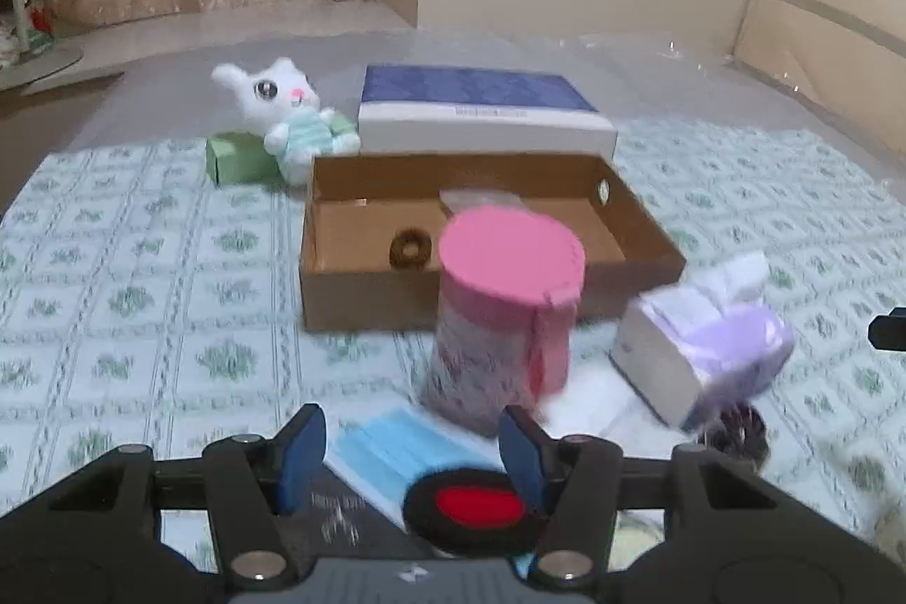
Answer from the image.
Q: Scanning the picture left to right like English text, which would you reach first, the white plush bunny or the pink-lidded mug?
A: the white plush bunny
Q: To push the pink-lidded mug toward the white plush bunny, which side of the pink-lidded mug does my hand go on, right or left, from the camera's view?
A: right
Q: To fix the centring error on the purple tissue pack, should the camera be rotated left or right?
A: right
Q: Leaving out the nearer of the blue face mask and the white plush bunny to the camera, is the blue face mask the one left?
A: no
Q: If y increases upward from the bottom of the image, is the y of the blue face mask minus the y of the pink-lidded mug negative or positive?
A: negative
